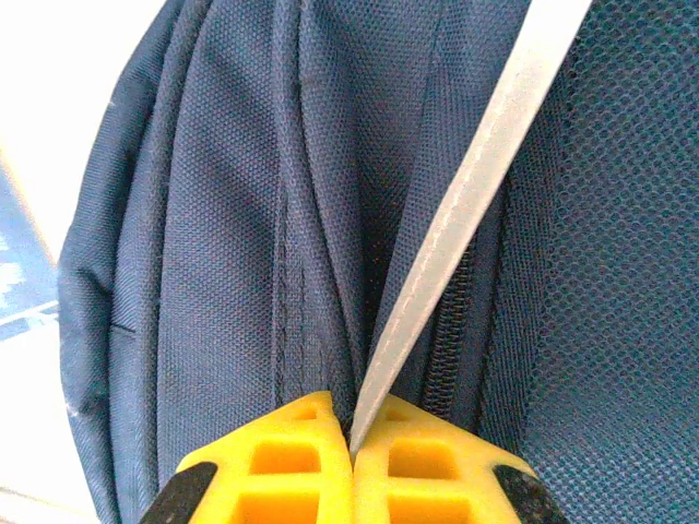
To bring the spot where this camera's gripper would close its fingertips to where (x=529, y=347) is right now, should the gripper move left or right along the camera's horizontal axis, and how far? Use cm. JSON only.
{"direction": "right", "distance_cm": 3.8}

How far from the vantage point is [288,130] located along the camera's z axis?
3.42 inches

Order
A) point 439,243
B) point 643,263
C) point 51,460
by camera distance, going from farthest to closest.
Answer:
point 51,460, point 643,263, point 439,243

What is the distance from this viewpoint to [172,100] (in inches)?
3.94

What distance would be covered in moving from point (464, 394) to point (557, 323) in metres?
0.025

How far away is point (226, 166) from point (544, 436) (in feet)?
0.307

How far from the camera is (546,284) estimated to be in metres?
0.091

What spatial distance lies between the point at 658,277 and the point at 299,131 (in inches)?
3.12

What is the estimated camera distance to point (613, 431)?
92 mm

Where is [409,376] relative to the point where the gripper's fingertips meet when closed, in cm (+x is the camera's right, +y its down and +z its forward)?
(1.2, -0.9, 0.1)

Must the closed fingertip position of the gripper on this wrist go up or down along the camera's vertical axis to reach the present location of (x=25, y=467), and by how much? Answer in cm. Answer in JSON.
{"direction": "down", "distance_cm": 13.7}

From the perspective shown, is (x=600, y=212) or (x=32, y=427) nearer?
(x=600, y=212)

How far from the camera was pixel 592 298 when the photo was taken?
9.0 centimetres

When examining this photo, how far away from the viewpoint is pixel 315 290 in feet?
0.287

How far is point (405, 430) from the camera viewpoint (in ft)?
0.239

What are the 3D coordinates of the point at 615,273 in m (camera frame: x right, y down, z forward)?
(0.056, 0.003, 0.088)

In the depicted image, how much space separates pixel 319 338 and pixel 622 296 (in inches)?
2.52

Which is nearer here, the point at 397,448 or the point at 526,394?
the point at 397,448

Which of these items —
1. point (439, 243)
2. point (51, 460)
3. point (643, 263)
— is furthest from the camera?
point (51, 460)

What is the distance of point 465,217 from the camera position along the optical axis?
0.063m

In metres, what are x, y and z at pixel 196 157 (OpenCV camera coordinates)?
(-0.034, -0.023, 0.097)

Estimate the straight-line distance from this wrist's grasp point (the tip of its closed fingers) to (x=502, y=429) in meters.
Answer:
0.033

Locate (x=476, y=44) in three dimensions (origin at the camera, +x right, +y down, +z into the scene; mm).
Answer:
(24, -40, 78)

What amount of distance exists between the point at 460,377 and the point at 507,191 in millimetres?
41

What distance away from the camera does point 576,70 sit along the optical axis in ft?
0.273

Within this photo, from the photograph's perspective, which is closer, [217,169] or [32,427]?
[217,169]
